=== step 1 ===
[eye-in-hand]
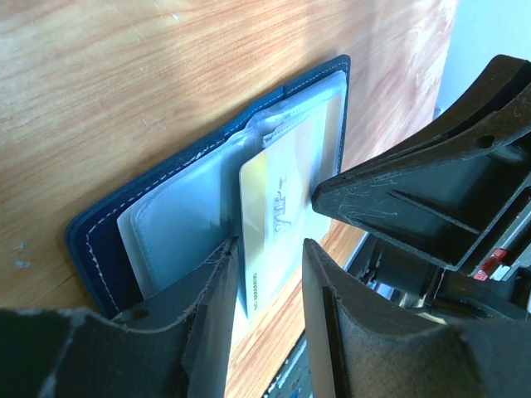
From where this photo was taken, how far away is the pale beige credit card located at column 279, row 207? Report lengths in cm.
Somewhere near 16.0 centimetres.
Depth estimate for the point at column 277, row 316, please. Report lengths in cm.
Close to 23.5 centimetres.
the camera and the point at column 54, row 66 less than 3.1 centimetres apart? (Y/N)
N
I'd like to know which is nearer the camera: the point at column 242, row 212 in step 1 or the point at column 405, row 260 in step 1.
the point at column 242, row 212 in step 1
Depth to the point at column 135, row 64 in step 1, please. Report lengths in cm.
Its depth is about 9.3 centimetres.
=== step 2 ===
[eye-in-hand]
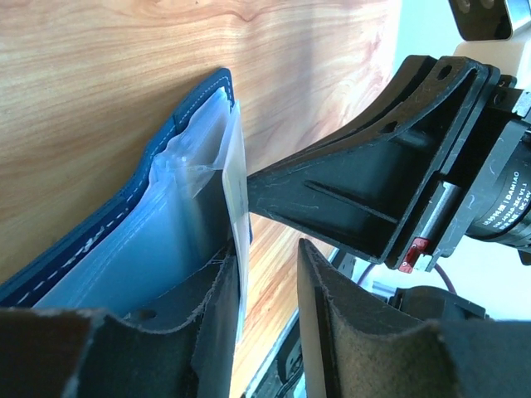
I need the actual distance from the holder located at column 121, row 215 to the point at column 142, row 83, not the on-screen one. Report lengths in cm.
Around 4.6 centimetres, point to point.
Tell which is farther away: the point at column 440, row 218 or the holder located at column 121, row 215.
The farther one is the point at column 440, row 218.
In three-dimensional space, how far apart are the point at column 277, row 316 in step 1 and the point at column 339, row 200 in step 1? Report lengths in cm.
Estimated: 10.2 centimetres.
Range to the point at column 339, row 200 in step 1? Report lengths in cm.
The depth is 17.5 centimetres.
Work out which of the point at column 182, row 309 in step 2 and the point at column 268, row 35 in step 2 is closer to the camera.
The point at column 182, row 309 in step 2 is in front.
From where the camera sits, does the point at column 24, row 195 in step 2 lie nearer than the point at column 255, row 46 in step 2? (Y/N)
Y
